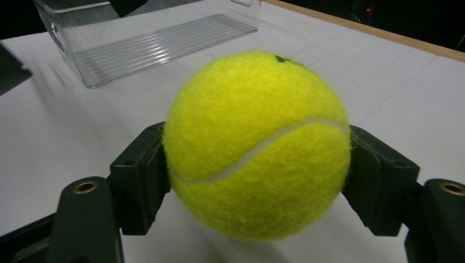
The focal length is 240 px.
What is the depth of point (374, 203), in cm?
7.1
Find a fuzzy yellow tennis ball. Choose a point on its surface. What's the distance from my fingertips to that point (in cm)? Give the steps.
Where the fingertips would meet: at (250, 149), depth ≈ 11.2 cm
Fuzzy yellow tennis ball: at (257, 141), depth ≈ 5.3 cm
Ahead = object depth − fingertip depth = 5.3 − 11.2 = -5.9 cm
Right of the fingertips ≈ -0.3 cm
Down from the fingertips ≈ -0.6 cm
Straight-line distance = √(ahead² + right² + down²) = √((-5.9)² + (-0.3)² + (-0.6)²) = 5.9 cm
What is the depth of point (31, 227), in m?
0.060
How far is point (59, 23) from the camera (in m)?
0.190
